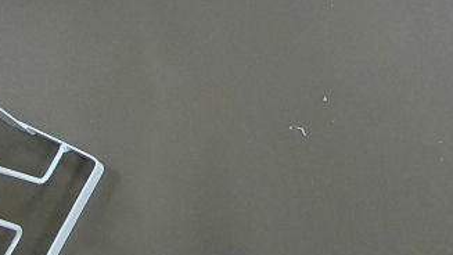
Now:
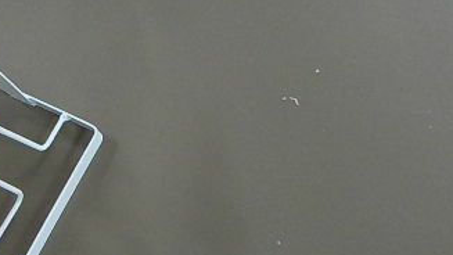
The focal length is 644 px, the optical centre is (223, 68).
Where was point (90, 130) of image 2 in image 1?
[91, 162]
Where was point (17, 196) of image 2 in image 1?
[15, 231]
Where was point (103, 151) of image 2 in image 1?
[104, 183]
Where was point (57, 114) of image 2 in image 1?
[56, 144]
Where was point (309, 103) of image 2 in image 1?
[316, 133]
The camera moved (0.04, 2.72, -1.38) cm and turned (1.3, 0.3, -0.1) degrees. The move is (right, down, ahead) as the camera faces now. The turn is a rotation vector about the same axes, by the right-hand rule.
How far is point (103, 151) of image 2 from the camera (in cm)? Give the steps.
In image 1: (104, 183)
Lens distortion: small
With the camera's turn undone = (104, 183) rotated by (-1.3, -0.3, 0.1) degrees = (100, 198)
Disparity in y = 198 - 151 = 47 px
Pixels from centre = 198 - 68 = 130 px
Depth = (focal length * move down - pixels from centre * move ahead) / disparity = (644 * 2.72 - 130 * (-1.38)) / 47 = (1751.68 - (-179.4)) / 47 = 1931.08 / 47 = 41.1 cm
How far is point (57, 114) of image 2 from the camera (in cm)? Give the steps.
In image 1: (56, 144)
Lens distortion: small
With the camera's turn undone = (56, 144) rotated by (-1.3, -0.3, 0.1) degrees = (52, 159)
Disparity in y = 159 - 114 = 45 px
Pixels from centre = 159 - 68 = 91 px
Depth = (focal length * move down - pixels from centre * move ahead) / disparity = (644 * 2.72 - 91 * (-1.38)) / 45 = (1751.68 - (-125.58)) / 45 = 1877.26 / 45 = 41.7 cm
